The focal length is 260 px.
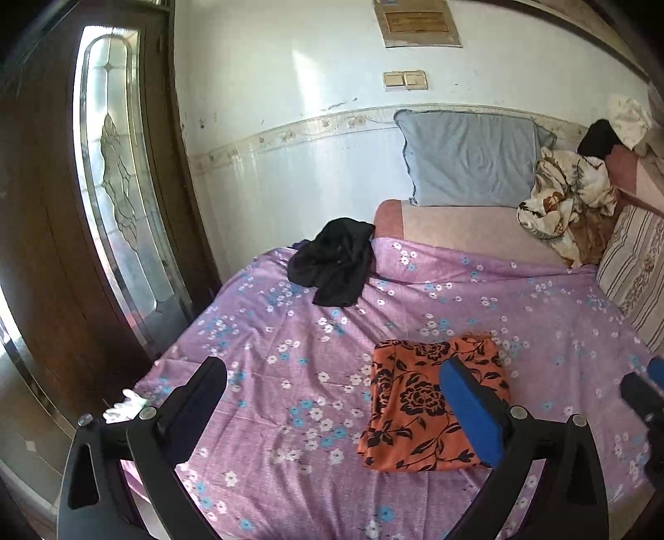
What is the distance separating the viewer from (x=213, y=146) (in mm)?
1031

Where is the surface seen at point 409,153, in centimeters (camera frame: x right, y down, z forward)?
(28.1, -46.7, 79.2)

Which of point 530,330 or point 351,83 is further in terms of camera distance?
point 351,83

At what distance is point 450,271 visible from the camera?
715 mm

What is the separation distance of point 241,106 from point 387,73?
659 mm

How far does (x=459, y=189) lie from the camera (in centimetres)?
76.4

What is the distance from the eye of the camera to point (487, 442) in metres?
0.063

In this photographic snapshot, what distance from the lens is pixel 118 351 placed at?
674 millimetres

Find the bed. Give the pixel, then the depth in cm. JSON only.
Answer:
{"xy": [266, 366], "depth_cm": 52.2}

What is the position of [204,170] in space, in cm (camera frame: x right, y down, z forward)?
(-65.0, -59.0, 110.3)

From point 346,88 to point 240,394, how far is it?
1089mm

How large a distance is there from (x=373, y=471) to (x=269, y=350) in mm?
366

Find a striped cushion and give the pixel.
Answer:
[635,270]

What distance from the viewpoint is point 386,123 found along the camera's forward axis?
831 mm

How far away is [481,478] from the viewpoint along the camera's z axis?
0.226m

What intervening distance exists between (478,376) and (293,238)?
100.3 cm

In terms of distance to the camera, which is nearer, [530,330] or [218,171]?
[530,330]

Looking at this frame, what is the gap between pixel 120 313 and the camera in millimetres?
705

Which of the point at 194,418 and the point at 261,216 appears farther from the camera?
the point at 261,216
